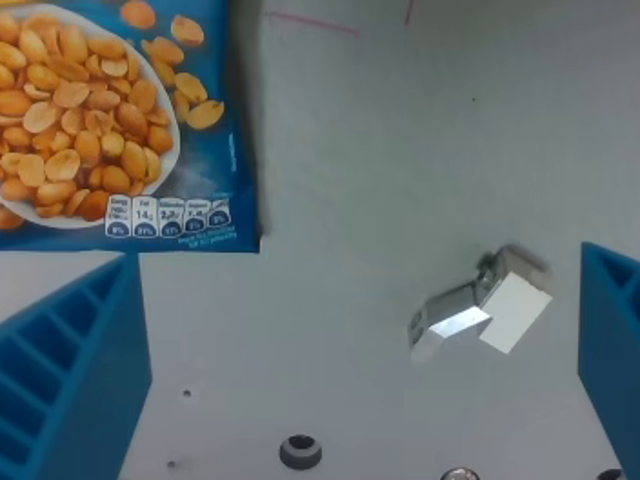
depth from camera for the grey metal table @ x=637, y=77 Its depth is about 52.4 centimeters.
